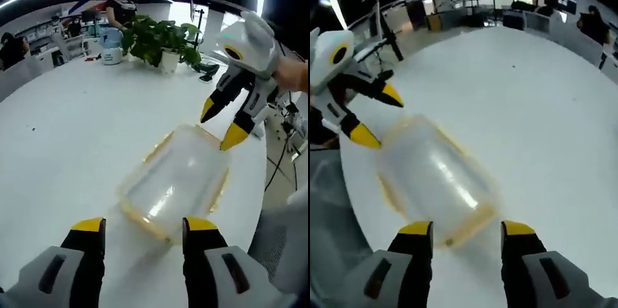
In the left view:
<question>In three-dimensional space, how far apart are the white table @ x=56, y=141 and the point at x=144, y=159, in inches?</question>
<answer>Approx. 8.4 in</answer>
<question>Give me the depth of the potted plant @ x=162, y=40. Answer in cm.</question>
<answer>Approx. 39.5 cm</answer>
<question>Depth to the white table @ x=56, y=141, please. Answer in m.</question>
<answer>Approx. 0.258 m</answer>
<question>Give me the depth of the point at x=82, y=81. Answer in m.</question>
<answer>Approx. 0.443 m</answer>
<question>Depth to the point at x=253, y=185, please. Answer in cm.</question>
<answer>Approx. 26.0 cm</answer>
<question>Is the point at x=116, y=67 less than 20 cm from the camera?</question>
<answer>No</answer>
